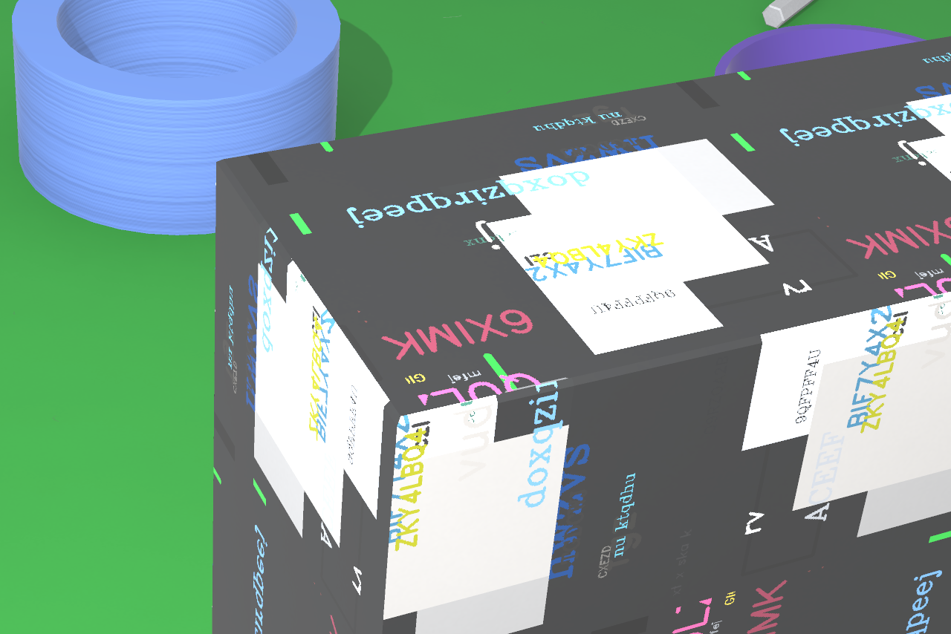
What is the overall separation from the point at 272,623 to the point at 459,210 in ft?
0.249

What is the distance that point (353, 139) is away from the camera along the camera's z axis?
1.061 feet

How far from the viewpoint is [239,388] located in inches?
12.92

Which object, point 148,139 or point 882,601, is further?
point 148,139

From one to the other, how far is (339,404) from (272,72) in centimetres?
37.9

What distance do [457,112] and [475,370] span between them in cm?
46.7

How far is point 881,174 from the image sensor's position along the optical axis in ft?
1.074

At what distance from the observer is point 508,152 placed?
324mm

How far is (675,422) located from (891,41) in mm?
380

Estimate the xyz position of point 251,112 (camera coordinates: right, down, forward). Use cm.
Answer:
(-6.8, -6.2, 64.5)

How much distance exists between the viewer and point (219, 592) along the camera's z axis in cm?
36.2

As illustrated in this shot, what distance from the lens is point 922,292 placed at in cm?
30.1

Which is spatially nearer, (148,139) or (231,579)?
(231,579)

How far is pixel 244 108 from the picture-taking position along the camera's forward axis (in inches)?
25.31

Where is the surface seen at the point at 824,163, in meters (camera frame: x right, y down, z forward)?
(0.054, -0.024, 0.329)

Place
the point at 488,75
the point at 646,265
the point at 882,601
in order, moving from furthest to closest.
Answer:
the point at 488,75 > the point at 882,601 > the point at 646,265

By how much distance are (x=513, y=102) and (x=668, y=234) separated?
0.443 meters

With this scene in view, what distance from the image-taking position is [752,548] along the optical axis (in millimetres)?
314

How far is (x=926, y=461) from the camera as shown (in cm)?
32.0

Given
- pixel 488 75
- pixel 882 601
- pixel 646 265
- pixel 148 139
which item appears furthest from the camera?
pixel 488 75

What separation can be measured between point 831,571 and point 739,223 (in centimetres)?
5.7

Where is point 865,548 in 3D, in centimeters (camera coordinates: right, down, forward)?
(6.0, 3.6, 32.6)

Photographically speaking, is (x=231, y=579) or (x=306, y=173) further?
(x=231, y=579)
